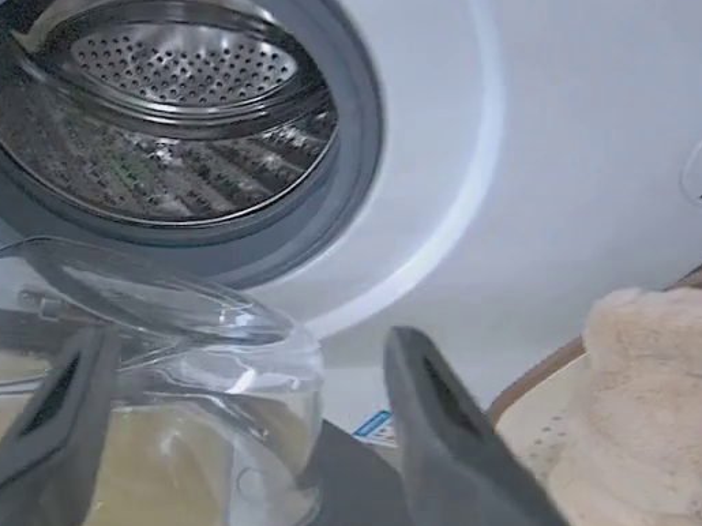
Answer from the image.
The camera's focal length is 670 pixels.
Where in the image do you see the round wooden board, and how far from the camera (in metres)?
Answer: Not in this picture
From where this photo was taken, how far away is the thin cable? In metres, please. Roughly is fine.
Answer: Not in this picture
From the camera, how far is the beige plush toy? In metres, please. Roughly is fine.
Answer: 0.44
